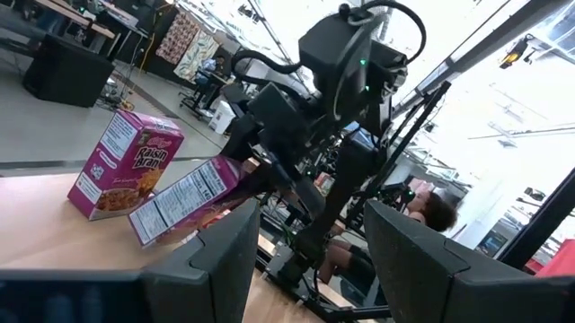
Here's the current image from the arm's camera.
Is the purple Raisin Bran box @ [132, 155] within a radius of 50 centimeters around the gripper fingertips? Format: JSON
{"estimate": true}
